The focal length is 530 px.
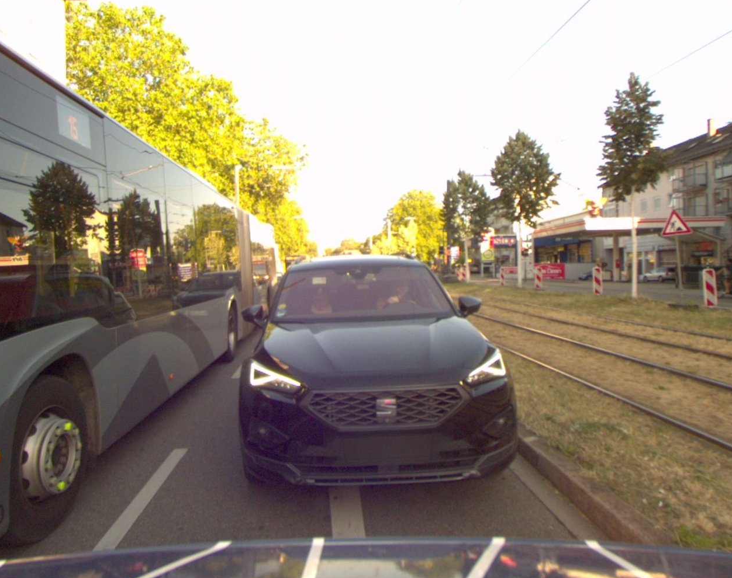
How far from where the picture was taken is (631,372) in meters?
8.09

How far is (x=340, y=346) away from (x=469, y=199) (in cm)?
3350

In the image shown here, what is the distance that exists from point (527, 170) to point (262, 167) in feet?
100

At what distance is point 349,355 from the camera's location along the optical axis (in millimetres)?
3713

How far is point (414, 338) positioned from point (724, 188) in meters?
56.1

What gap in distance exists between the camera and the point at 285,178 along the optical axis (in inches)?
1918

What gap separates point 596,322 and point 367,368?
12.8m

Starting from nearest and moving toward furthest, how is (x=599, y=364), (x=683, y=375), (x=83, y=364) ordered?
(x=83, y=364)
(x=683, y=375)
(x=599, y=364)

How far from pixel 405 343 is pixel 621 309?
15528 millimetres

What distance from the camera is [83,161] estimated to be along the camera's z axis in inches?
143

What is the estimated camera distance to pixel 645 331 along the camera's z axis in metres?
12.9

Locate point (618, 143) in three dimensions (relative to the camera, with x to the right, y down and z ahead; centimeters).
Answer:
(798, -473, 1787)

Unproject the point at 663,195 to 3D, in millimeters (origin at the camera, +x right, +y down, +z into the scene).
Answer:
(30725, -9867, 58734)

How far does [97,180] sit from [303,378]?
2.16 m

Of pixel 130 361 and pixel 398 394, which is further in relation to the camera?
pixel 130 361

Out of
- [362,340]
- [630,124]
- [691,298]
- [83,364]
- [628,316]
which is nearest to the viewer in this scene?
[83,364]

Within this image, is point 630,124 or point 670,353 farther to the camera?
point 630,124

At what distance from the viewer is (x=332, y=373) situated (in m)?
3.39

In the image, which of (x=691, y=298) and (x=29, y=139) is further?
(x=691, y=298)

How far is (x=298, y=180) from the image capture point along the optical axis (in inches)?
1923

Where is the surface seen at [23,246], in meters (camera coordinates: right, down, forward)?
(-4.69, -0.58, 6.80)

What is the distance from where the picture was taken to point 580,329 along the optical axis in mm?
12938

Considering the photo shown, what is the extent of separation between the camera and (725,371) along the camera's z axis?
8264mm
